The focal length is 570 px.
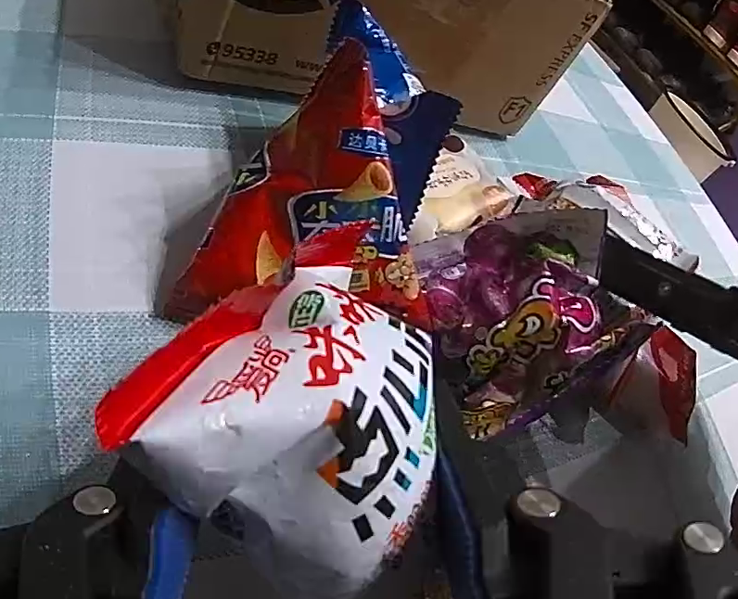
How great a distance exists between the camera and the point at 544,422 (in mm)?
211

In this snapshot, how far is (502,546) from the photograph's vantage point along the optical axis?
7.7 centimetres

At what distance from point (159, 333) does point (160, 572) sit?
102 millimetres

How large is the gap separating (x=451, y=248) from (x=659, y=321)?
80 mm

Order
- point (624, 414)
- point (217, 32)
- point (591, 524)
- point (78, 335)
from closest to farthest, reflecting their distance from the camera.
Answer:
point (591, 524)
point (78, 335)
point (217, 32)
point (624, 414)

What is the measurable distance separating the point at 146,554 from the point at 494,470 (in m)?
0.06

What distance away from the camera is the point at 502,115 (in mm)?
296

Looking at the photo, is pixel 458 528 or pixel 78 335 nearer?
pixel 458 528

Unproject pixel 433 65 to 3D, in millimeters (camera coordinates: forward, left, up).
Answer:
(252, -32, 109)

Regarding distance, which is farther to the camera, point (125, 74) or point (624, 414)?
point (624, 414)

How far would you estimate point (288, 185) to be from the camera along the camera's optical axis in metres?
0.16

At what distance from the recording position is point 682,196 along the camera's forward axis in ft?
1.37

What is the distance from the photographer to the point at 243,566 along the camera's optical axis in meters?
0.14

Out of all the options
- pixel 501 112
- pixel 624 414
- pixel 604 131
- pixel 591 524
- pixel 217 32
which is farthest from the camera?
pixel 604 131

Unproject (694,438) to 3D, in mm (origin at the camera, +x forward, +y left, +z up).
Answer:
(252, -167, -73)

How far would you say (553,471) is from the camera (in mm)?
201

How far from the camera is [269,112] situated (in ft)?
0.79

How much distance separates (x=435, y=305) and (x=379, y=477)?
4.44 inches

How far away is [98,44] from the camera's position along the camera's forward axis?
0.712 ft

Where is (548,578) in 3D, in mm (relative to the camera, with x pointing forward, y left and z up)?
(67, -24, -37)

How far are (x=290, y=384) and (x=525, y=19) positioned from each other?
229mm

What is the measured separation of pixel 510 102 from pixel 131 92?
0.19 meters

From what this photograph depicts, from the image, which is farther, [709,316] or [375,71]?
[375,71]
